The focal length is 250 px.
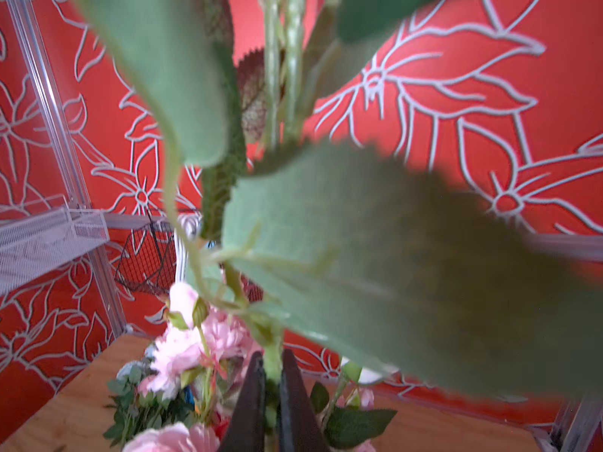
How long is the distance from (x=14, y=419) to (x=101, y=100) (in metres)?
0.783

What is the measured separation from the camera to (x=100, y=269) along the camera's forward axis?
757 millimetres

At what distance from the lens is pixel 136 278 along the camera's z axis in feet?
2.503

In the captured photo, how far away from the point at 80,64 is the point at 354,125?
2.206ft

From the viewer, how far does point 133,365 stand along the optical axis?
2.079 ft

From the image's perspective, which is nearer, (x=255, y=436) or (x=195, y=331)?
(x=255, y=436)

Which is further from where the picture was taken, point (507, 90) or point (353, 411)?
point (507, 90)

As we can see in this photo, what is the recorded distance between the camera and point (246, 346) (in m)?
0.208

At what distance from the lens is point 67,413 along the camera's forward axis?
57.8cm

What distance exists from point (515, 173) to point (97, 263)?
1063 millimetres

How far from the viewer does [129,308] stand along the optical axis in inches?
32.13

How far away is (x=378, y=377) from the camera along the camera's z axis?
22.0cm

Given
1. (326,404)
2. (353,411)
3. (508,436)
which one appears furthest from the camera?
(508,436)

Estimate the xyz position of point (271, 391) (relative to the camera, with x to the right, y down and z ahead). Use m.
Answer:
(-0.010, 0.050, 0.083)

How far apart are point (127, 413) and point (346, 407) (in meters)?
0.624

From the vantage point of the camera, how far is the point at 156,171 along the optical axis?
0.605 meters

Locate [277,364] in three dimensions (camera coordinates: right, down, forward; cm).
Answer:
(-0.8, 4.2, 8.2)
